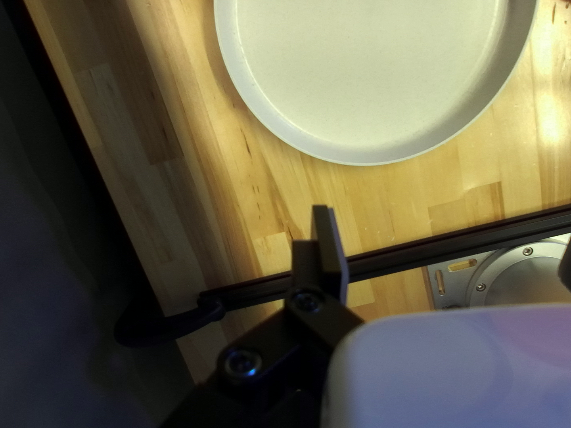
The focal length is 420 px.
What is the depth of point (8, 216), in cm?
39.8
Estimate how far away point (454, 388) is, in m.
0.066
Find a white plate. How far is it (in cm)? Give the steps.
Location: (367, 76)
Endpoints: (233, 82), (504, 82)
Apparent size = 504 - 233 = 271 px
Real size ≈ 22.5 cm
Distance from the camera = focal length · real size / apparent size = 420 · 22.5 / 271 = 34.9 cm
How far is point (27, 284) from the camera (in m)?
0.393
